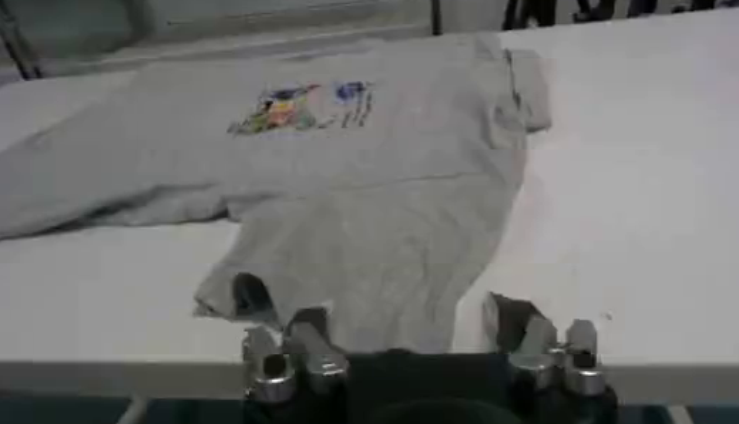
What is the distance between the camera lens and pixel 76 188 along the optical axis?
0.384m

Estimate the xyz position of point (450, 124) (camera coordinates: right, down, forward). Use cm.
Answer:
(6.8, -7.2, 38.7)

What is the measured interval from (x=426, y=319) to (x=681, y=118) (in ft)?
0.918

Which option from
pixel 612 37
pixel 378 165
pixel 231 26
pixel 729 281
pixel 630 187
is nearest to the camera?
pixel 729 281

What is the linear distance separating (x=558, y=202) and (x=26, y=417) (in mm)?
1276

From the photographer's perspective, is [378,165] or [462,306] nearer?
[462,306]

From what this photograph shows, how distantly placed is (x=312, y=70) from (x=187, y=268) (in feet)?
1.092

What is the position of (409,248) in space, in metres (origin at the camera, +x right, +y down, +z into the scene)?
(0.023, 0.021, 0.268)

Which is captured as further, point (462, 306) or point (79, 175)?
point (79, 175)

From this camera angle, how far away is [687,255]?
23.2cm

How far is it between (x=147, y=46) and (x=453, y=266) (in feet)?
3.866

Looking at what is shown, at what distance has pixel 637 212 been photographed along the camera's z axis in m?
0.266

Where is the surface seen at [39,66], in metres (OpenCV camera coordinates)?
(-0.775, -0.343, 1.160)

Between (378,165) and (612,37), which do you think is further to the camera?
(612,37)

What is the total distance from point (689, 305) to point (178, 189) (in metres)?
0.333

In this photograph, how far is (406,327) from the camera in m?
0.219

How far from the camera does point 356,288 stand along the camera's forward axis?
0.248 m

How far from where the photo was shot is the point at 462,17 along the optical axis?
141.5 centimetres

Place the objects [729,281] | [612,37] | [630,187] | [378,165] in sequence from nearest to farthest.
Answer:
[729,281], [630,187], [378,165], [612,37]

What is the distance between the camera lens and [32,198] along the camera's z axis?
0.382m

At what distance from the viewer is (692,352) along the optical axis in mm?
187

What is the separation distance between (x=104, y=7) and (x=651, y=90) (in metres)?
1.448

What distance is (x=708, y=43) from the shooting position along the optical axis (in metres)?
0.467
